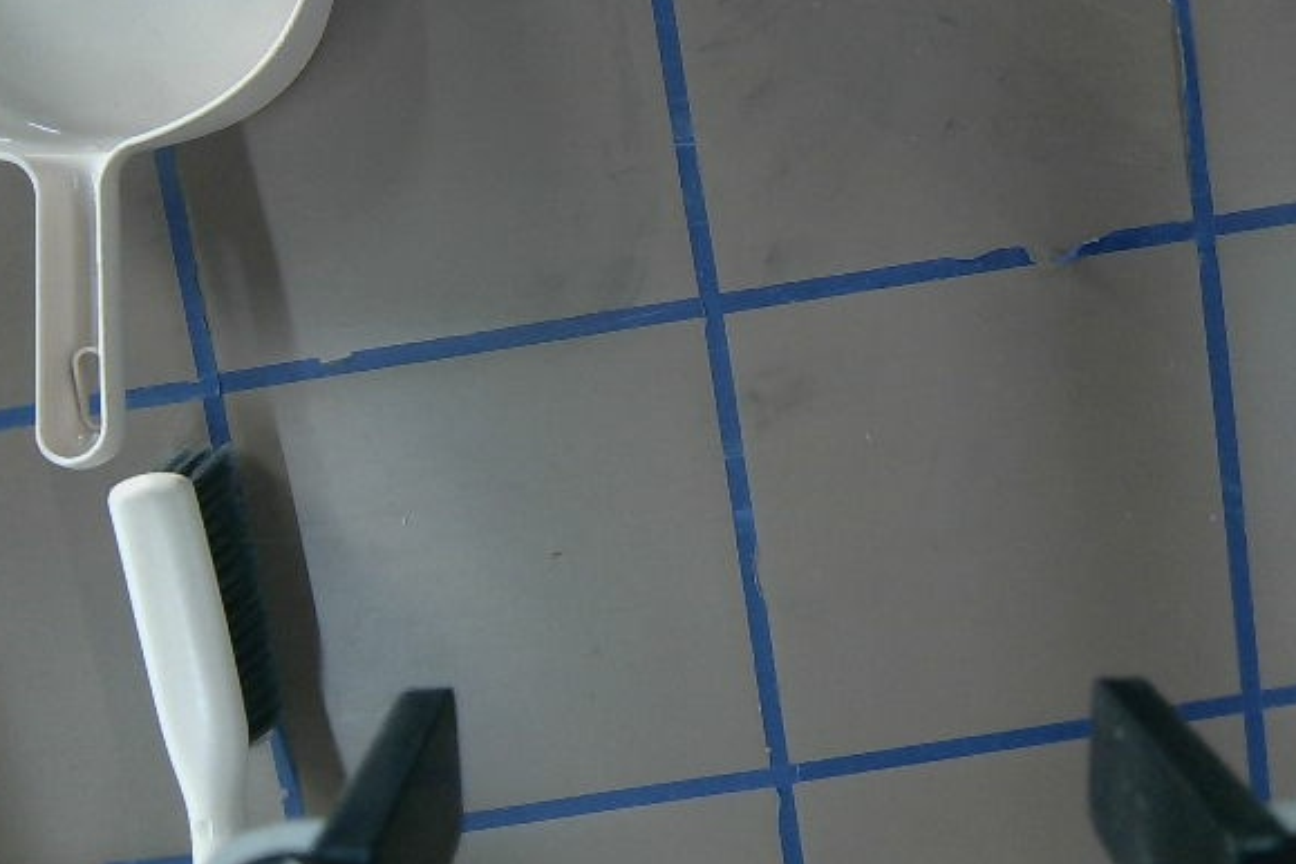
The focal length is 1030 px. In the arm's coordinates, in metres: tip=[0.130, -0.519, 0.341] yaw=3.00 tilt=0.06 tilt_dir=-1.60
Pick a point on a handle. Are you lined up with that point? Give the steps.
Handle: pixel (77, 186)
Going straight down, the gripper lands at: (724, 424)
Offset right in the picture ≈ -0.276 m
Offset up in the picture ≈ 0.114 m
Picture right, in the arm's axes = (cos(yaw), sin(yaw)) = (cos(3.00), sin(3.00)) = (-0.990, 0.141)
Picture up, in the arm's axes = (-sin(yaw), cos(yaw)) = (-0.141, -0.990)
Move = offset right × picture right + offset up × picture up = -0.276 × (-0.990, 0.141) + 0.114 × (-0.141, -0.990) = (0.257, -0.152) m
New position = tip + move = (0.130, -0.519) + (0.257, -0.152) = (0.387, -0.671) m
Distance to move = √(0.257² + (-0.152)²) = 0.299 m
Lined up (within 0.02 m)? 0.299 ≥ 0.02, so no
